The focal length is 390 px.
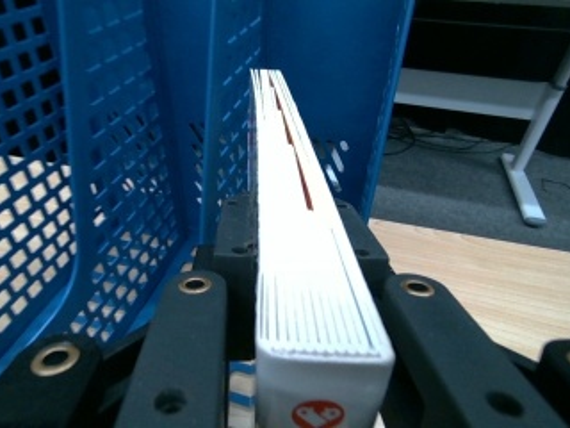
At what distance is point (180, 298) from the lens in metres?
0.070

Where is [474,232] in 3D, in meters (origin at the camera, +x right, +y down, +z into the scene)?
(0.634, 0.063, 1.356)

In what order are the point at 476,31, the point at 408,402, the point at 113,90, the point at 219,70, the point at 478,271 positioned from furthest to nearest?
the point at 476,31, the point at 478,271, the point at 113,90, the point at 219,70, the point at 408,402

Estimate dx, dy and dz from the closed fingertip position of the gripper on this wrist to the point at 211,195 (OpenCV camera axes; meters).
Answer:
(-0.039, -0.017, 0.094)

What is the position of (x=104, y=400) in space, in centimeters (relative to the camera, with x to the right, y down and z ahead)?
(-3.0, 3.1, 6.1)

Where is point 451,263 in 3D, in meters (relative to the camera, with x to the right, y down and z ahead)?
(0.163, 0.048, 0.396)

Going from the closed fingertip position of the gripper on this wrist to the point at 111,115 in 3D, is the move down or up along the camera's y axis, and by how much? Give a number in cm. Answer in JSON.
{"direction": "up", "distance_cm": 7.1}

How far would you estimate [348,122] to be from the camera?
0.945 feet

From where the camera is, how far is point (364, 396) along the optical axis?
6.2 cm

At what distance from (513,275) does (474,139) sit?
1676 millimetres

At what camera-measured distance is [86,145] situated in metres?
0.221

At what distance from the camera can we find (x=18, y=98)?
0.261m

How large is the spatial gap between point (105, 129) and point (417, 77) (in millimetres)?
1664

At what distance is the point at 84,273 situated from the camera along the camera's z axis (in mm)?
238

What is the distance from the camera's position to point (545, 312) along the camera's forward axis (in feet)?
1.160

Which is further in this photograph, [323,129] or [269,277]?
[323,129]

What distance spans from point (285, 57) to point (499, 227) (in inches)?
52.75

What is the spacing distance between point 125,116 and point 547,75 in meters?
1.787

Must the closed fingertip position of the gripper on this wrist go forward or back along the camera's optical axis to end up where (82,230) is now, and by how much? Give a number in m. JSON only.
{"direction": "forward", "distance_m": 0.117}

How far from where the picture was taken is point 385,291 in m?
0.077

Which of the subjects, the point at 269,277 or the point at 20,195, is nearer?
the point at 269,277

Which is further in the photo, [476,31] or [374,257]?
[476,31]

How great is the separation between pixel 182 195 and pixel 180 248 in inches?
2.30

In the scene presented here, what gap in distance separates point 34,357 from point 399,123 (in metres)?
2.061

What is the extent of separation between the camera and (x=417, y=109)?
6.384 feet

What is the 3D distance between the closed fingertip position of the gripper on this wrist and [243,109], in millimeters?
147

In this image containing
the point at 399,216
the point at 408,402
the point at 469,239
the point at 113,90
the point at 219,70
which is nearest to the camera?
the point at 408,402
